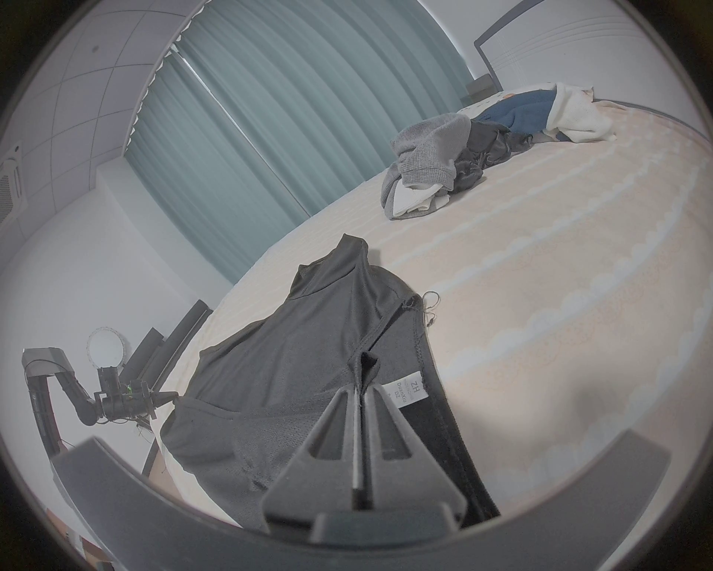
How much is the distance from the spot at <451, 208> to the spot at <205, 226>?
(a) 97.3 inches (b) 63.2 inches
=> a
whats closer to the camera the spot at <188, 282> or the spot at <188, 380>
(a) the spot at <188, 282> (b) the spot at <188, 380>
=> b
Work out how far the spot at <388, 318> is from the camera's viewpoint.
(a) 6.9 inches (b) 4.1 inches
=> a
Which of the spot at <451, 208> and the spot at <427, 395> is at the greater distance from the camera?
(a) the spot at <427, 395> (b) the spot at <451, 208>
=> b
